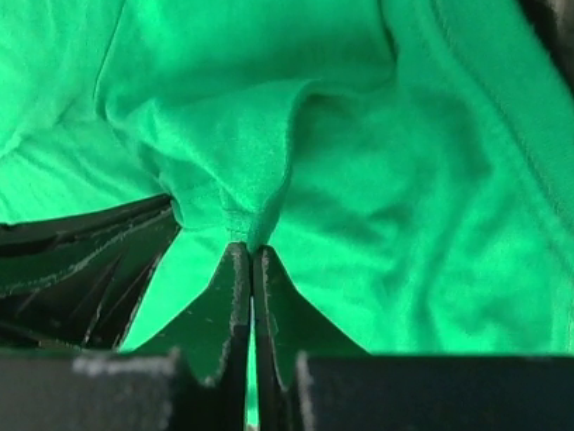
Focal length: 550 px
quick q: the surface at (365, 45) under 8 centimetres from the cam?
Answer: no
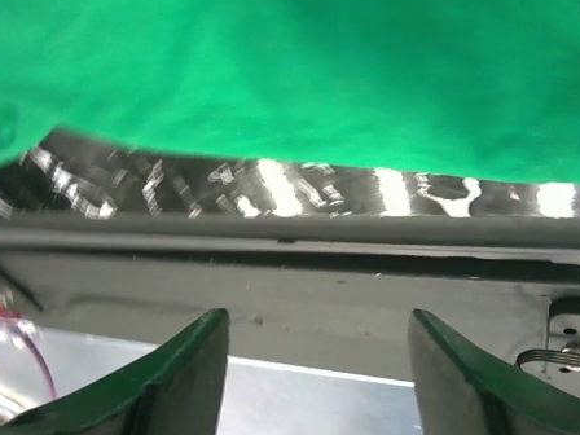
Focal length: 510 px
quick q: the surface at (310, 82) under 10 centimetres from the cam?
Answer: no
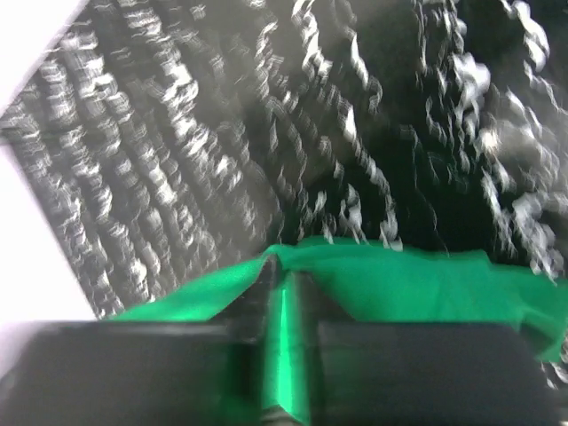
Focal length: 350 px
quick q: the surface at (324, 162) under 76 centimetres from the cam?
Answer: yes
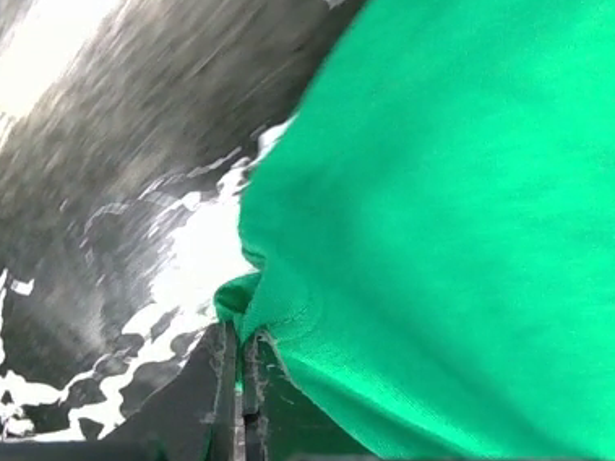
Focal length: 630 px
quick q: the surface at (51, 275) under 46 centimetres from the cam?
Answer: yes
